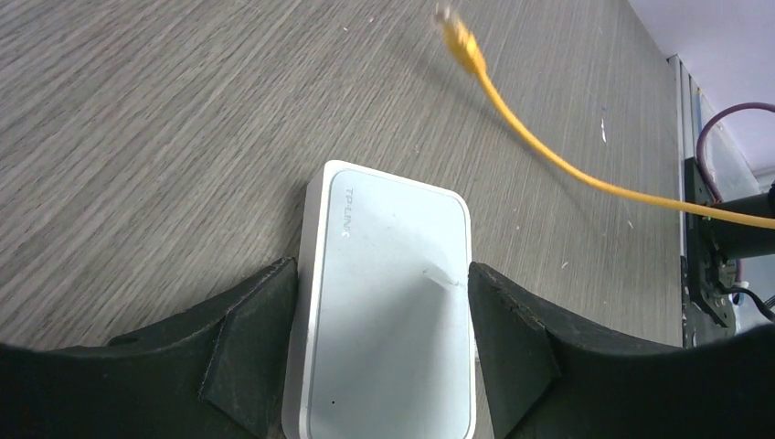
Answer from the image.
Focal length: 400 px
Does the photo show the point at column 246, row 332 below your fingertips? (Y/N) Y
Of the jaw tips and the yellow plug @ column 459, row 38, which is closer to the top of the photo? the yellow plug @ column 459, row 38
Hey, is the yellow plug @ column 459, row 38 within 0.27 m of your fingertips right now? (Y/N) Y
